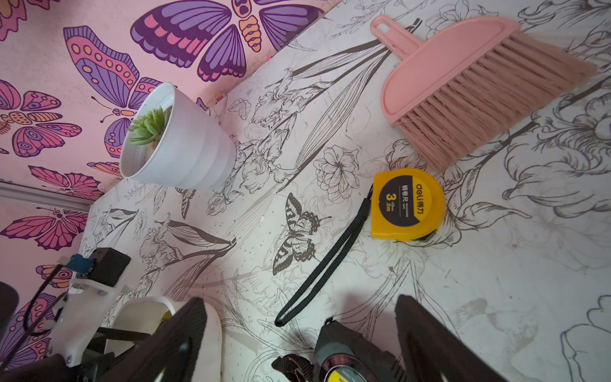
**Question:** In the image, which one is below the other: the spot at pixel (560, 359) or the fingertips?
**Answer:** In the image, the spot at pixel (560, 359) is below the fingertips.

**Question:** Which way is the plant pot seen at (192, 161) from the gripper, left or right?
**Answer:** To grasp the plant pot seen at (192, 161), the jaws have to slide left.

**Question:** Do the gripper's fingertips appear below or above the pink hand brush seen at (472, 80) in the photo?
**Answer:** In the photo, the gripper's fingertips are below the pink hand brush seen at (472, 80).

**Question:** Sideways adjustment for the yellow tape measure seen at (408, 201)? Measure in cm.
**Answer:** The lateral offset of the yellow tape measure seen at (408, 201) from the gripper fingertips is 8.5cm right.

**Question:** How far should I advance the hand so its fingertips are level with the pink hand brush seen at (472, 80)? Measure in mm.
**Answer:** Along the tool axis, the pink hand brush seen at (472, 80) sits beyond the tool tip by 143mm.

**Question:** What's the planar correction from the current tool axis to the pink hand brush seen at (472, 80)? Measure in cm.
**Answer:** In the end effector's frame, pointing the fingers straight at the pink hand brush seen at (472, 80) calls for a shift of 14.7cm right and 8.2cm up.

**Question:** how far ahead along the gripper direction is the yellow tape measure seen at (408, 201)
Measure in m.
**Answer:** Along the tool axis, the yellow tape measure seen at (408, 201) sits beyond the tool tip by 0.086m.

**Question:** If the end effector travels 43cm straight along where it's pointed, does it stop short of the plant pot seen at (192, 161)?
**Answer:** no

